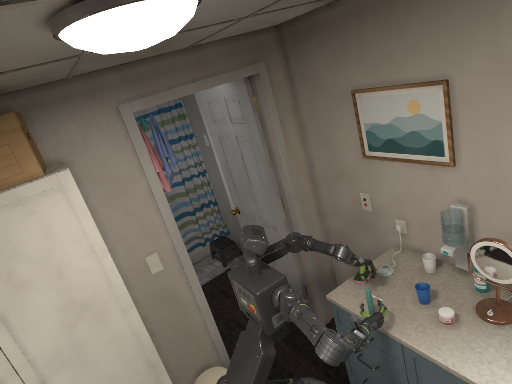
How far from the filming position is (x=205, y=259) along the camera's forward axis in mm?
4462

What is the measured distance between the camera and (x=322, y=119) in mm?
2246

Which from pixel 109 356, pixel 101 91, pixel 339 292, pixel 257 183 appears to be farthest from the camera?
pixel 257 183

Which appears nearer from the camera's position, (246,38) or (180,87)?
(180,87)

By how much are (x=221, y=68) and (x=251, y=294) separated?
1305mm

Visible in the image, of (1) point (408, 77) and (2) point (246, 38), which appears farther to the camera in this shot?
(2) point (246, 38)

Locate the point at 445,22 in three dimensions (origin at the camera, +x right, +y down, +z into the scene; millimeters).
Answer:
(758, -678, 1416)

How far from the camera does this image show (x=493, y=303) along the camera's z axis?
1526 millimetres

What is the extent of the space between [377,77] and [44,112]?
1621 mm

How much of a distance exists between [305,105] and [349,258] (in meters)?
1.098

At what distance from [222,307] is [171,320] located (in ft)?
4.494

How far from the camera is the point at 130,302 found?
1.629 meters

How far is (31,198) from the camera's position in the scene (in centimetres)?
136.5

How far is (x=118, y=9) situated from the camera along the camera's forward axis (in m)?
0.589

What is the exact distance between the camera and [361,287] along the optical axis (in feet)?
6.211

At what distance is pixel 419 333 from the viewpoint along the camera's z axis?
1.521m

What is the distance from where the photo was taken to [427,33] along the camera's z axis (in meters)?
1.491

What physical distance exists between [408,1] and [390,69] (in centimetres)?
29.8

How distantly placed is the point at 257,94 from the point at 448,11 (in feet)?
3.924

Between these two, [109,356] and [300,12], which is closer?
[109,356]

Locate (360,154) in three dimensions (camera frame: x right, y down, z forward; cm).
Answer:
(61.9, -22.2, 209.8)

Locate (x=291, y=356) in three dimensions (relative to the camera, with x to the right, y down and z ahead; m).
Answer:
(0.270, 1.252, 2.694)

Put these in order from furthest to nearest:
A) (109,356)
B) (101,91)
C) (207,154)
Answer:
(207,154), (101,91), (109,356)
